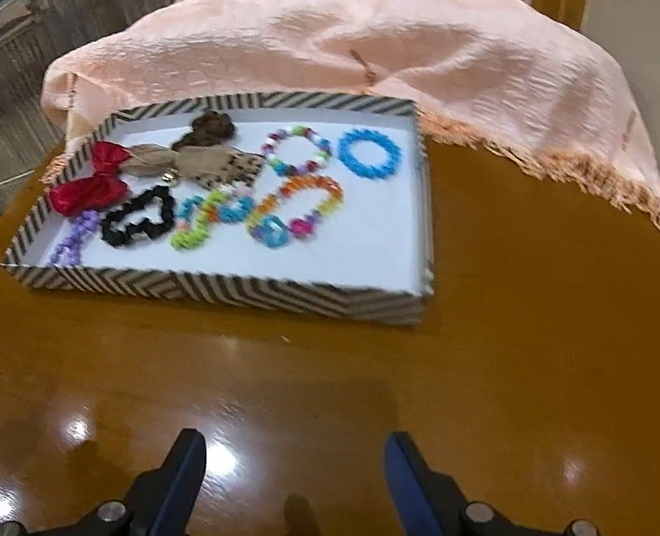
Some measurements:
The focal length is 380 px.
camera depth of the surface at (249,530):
15 centimetres
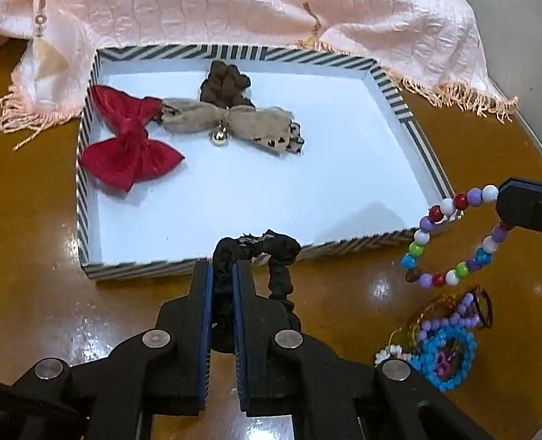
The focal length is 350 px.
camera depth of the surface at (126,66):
31 centimetres
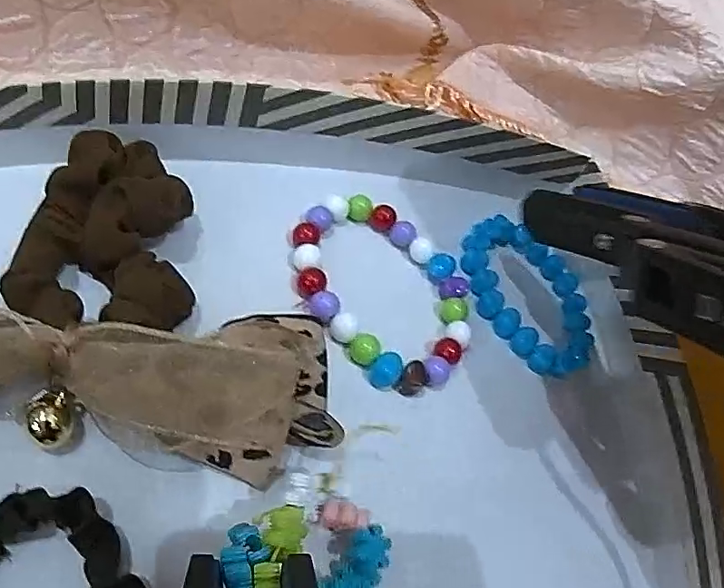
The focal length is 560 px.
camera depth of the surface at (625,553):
18 centimetres
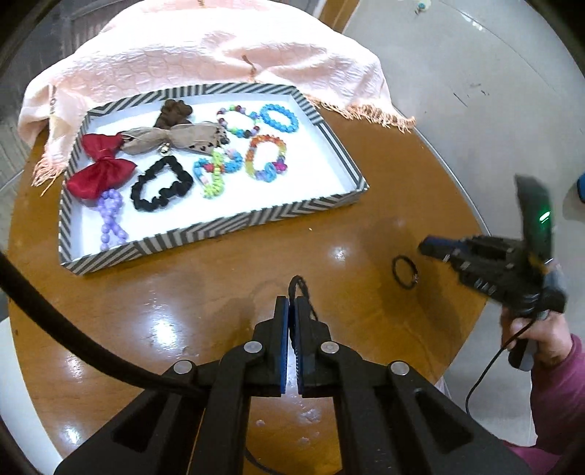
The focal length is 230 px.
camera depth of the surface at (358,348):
20 centimetres
